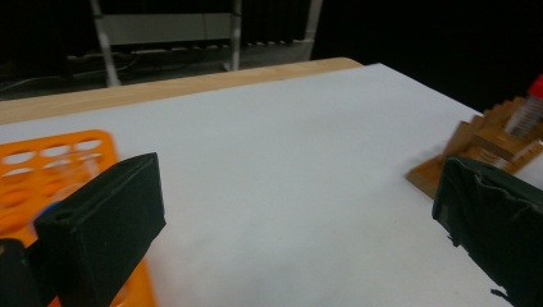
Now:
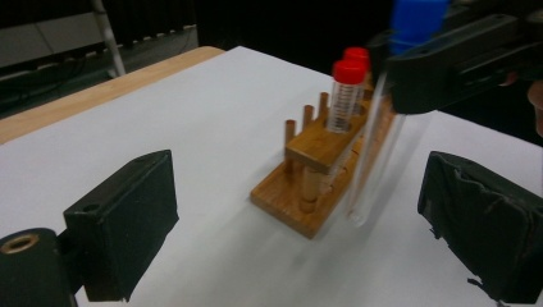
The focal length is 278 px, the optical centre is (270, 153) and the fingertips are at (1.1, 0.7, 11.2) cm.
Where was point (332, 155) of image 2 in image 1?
[516, 148]
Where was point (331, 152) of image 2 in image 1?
[515, 146]
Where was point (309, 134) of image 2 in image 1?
[492, 131]
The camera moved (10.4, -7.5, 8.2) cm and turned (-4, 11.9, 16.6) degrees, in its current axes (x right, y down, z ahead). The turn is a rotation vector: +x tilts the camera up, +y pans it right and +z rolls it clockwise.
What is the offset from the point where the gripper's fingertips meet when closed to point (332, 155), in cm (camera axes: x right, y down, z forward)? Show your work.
Match in image 1: (516, 148)
Lens distortion: small
Without the rotation = (516, 148) rotated by (4, -11.9, -16.6) degrees = (418, 77)
Parallax in x = 418 − 332 = 86 px
Pixels from centre = 418 − 270 = 148 px
Depth = (focal length × move right − pixels from centre × move ahead) ÷ parallax = (278 × 10.4 − 148 × 8.2) ÷ 86 = (2891.2 − 1213.6) ÷ 86 = 1677.6 ÷ 86 = 19.5 cm
Right of the camera = (x − centre x) × depth ÷ focal length = (332 − 270) × 19.5 ÷ 278 = 4.3 cm
Down from the camera = (y − centre y) × depth ÷ focal length = (155 − 153) × 19.5 ÷ 278 = 0.1 cm
Offset = (right, down, depth) − fingertips = (4.3, 0.1, 19.5) − (1.1, 0.7, 11.2) = (3.2, -0.6, 8.3) cm
Between the fingers? no
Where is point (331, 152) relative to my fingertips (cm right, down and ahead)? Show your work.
Match in image 1: (515, 146)
Lens distortion: small
Without the rotation = (515, 146) rotated by (4, -11.9, -16.6) degrees = (417, 76)
Parallax in x = 417 − 331 = 86 px
Pixels from centre = 417 − 270 = 147 px
Depth = (focal length × move right − pixels from centre × move ahead) ÷ parallax = (278 × 10.4 − 147 × 8.2) ÷ 86 = (2891.2 − 1205.4) ÷ 86 = 1685.8 ÷ 86 = 19.6 cm
Right of the camera = (x − centre x) × depth ÷ focal length = (331 − 270) × 19.6 ÷ 278 = 4.3 cm
Down from the camera = (y − centre y) × depth ÷ focal length = (152 − 153) × 19.6 ÷ 278 = -0.1 cm
Offset = (right, down, depth) − fingertips = (4.3, -0.1, 19.6) − (1.1, 0.7, 11.2) = (3.2, -0.8, 8.4) cm
Between the fingers? no
